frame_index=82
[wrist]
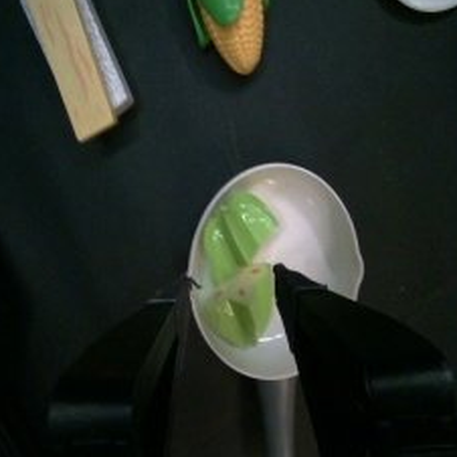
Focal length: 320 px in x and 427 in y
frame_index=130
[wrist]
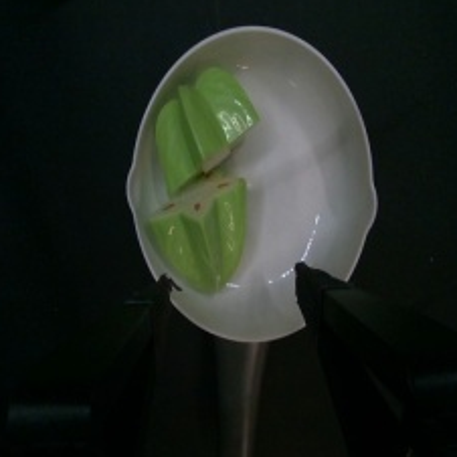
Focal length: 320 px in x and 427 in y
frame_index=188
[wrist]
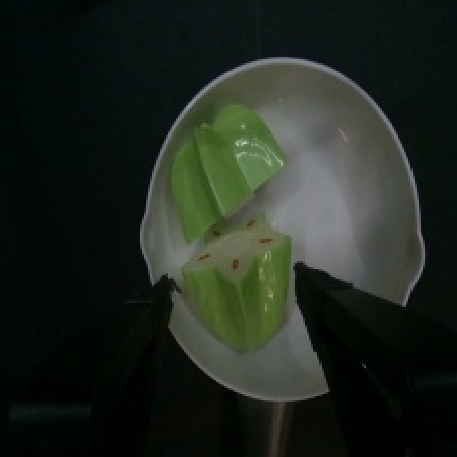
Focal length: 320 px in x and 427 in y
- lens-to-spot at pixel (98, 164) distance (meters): 0.192
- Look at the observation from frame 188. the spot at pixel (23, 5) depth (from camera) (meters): 0.183
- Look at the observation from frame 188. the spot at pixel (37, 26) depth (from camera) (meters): 0.184
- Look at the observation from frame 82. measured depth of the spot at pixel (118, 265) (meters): 0.256
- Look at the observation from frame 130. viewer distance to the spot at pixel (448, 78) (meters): 0.191
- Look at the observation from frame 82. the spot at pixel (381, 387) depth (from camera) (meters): 0.071
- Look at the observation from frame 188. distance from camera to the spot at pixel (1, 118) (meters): 0.194
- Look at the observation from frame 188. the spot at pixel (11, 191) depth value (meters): 0.201
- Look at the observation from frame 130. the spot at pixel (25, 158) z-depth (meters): 0.209
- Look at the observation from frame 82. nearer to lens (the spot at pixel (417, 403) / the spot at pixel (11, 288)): spot at pixel (417, 403)
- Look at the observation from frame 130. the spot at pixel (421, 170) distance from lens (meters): 0.202
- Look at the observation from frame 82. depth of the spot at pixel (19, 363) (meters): 0.265
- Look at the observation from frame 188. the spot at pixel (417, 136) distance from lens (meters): 0.178
